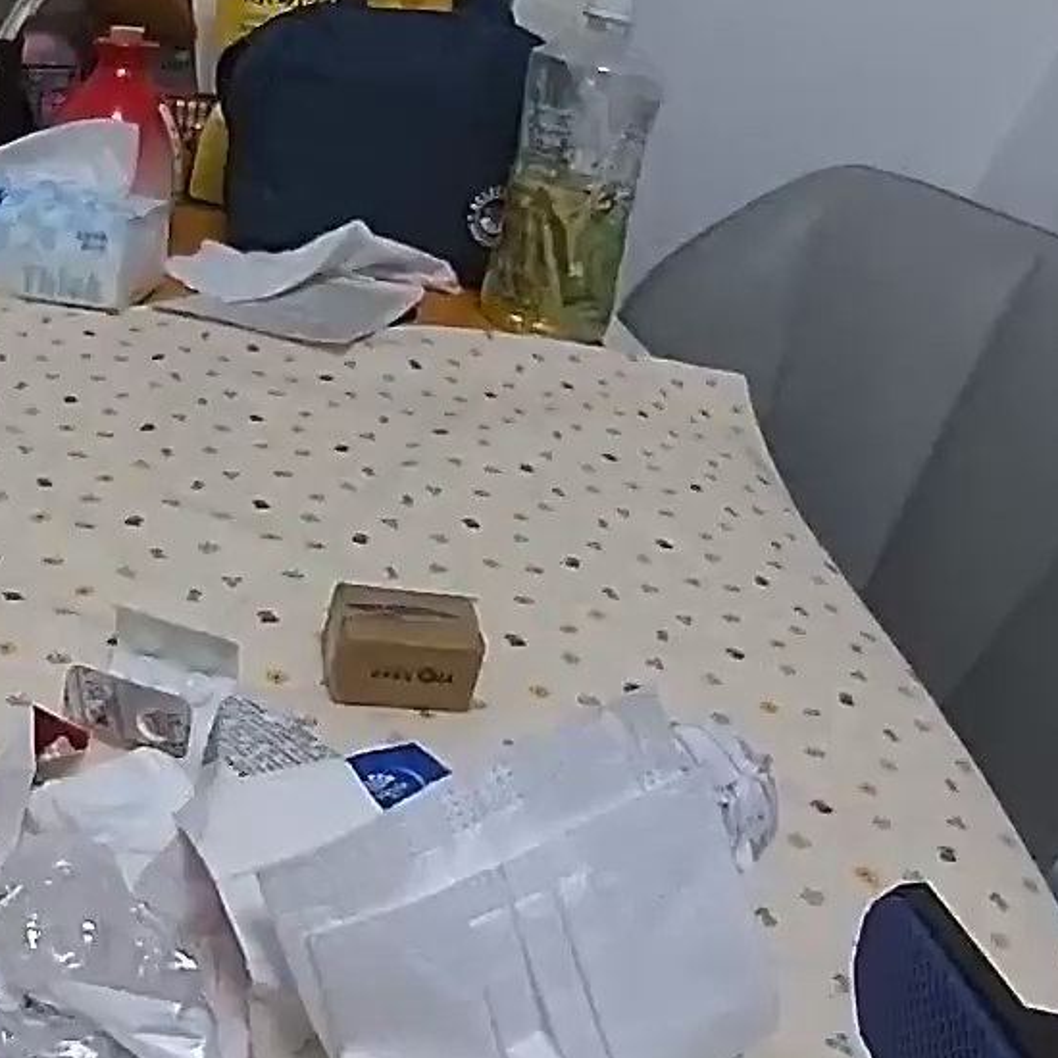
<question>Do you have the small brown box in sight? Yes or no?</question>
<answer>Yes</answer>
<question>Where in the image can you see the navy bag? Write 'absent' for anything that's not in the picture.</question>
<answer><376, 110></answer>
